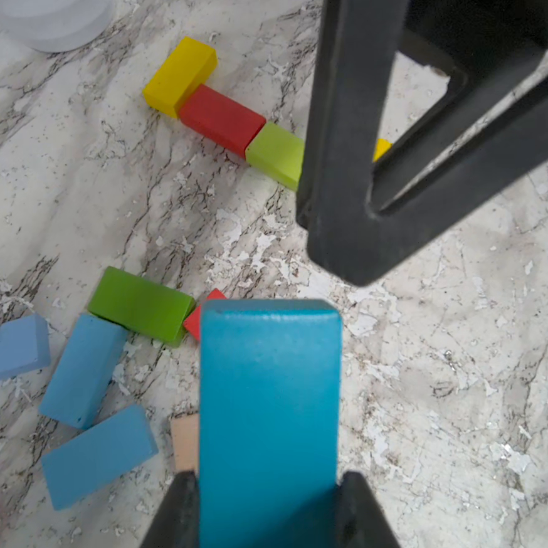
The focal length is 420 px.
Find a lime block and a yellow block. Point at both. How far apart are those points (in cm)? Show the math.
Lime block: at (277, 152), depth ≈ 29.6 cm
Yellow block: at (179, 76), depth ≈ 32.5 cm
Offset across the image ≈ 9.7 cm
Depth offset = 32.5 − 29.6 = 2.9 cm
Distance = √(offset across the image² + depth offset²) = √(9.7² + 2.9²) = 10.1 cm
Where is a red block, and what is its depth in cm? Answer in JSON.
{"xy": [219, 120], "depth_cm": 30.8}
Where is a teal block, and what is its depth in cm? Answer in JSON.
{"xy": [268, 440], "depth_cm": 8.1}
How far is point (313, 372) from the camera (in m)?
0.08
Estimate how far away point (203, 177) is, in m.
0.31
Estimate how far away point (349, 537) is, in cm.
7.3
